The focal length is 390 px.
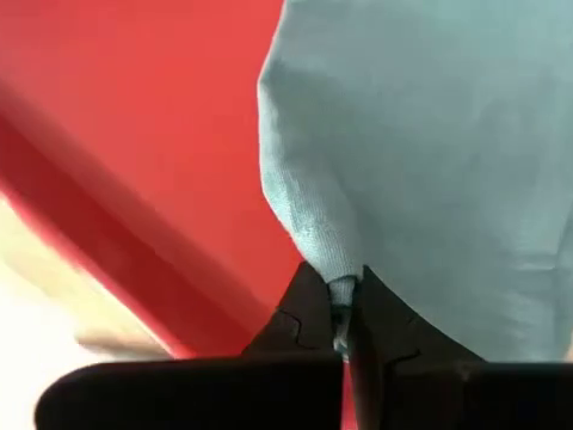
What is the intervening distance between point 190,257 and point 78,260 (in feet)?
0.152

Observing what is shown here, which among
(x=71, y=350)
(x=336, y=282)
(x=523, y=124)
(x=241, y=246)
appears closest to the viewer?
(x=336, y=282)

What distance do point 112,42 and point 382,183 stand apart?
0.444ft

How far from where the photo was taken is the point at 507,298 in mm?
130

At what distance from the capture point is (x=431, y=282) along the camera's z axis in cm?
13.4

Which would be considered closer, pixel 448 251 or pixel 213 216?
pixel 448 251

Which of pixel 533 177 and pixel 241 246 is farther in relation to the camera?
pixel 241 246

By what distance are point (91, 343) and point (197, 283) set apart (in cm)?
7.3

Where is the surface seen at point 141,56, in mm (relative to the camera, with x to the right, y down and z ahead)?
(-63, -69, 174)

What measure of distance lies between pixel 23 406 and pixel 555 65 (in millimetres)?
298

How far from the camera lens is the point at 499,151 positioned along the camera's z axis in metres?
0.129

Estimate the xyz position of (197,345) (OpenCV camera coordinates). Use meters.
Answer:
(-0.037, 0.055, 0.165)

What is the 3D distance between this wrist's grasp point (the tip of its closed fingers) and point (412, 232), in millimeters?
40

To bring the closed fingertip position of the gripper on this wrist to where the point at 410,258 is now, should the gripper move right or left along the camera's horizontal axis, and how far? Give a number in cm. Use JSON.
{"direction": "right", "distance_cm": 2.7}

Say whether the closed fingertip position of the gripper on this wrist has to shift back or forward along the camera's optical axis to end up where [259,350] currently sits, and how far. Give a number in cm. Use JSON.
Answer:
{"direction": "back", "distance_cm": 4.8}

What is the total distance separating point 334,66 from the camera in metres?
0.136

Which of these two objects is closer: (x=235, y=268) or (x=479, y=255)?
(x=479, y=255)

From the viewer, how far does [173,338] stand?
6.45 inches

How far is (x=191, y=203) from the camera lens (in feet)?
0.582

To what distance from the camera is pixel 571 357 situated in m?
0.148

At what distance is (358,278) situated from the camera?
9.3 cm

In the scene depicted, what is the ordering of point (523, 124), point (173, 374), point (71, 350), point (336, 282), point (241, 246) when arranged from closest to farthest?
1. point (173, 374)
2. point (336, 282)
3. point (523, 124)
4. point (241, 246)
5. point (71, 350)

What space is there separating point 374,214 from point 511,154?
5.1 cm

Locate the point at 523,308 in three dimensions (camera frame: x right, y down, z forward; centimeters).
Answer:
(8.3, 3.3, 12.9)

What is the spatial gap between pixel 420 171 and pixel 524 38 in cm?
5.6

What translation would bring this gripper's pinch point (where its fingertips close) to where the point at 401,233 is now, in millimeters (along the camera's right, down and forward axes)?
(24, -13, 26)

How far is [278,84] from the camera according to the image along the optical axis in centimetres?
13.7
